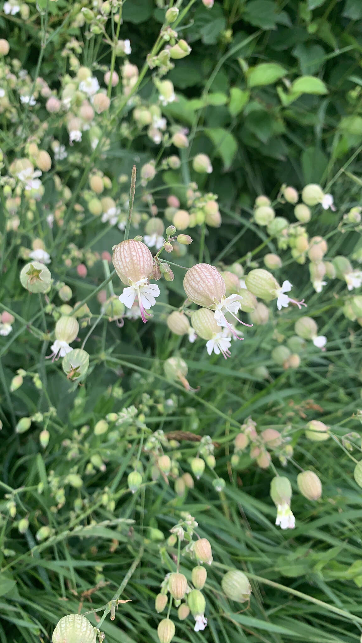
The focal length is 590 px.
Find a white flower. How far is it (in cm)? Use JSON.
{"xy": [141, 295], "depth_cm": 21.1}
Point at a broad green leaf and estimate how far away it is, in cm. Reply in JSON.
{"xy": [223, 144], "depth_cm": 41.3}
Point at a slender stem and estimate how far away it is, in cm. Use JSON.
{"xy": [131, 202], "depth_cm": 19.0}
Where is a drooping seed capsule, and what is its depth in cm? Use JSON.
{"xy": [204, 285], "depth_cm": 21.3}
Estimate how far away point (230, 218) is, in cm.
48.4
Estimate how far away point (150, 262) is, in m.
0.197
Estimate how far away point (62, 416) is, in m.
0.344
